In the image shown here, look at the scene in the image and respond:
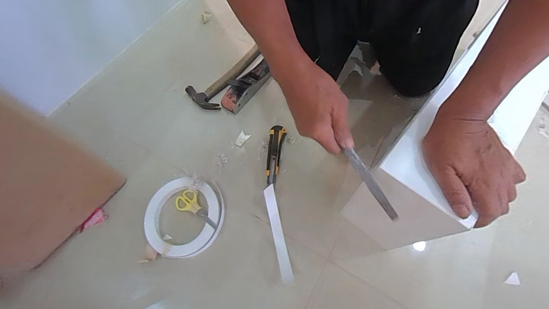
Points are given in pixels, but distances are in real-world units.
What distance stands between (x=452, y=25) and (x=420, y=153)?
334mm

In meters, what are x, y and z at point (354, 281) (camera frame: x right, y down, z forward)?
(0.165, 0.259, 0.509)

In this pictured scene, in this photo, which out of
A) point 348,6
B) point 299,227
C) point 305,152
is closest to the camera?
point 348,6

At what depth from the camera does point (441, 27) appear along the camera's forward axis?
1.600ft

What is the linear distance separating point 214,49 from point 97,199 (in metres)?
0.56

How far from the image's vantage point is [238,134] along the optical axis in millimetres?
640

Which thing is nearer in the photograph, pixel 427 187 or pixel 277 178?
pixel 427 187

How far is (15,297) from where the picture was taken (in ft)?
1.64

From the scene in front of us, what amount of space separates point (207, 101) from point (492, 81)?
605mm

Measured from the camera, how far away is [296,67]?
0.31 m

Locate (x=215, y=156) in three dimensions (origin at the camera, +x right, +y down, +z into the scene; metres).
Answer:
(-0.145, 0.004, 0.613)

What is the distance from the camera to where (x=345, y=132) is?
0.33m

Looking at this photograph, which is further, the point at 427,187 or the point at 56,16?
the point at 56,16

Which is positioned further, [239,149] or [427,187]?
[239,149]

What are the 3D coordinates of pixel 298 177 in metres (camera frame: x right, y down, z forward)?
(0.059, 0.056, 0.599)

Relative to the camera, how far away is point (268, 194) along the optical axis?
1.718ft

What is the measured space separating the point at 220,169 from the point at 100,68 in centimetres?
51.1

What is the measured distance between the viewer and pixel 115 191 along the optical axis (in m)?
0.58

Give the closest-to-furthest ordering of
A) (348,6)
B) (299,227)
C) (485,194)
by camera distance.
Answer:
(485,194) < (348,6) < (299,227)

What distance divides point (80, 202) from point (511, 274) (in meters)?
0.90

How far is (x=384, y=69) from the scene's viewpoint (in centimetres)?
72.5

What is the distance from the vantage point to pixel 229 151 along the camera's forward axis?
62.0 cm

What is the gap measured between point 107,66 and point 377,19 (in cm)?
75.7
